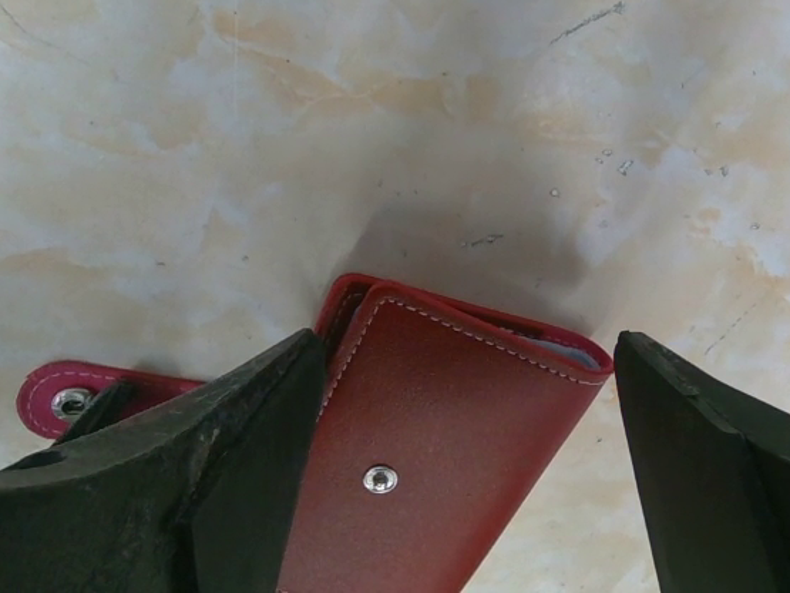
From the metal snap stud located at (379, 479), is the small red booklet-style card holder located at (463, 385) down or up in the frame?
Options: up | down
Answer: up
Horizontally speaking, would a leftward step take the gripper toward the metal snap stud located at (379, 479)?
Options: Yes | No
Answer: Yes
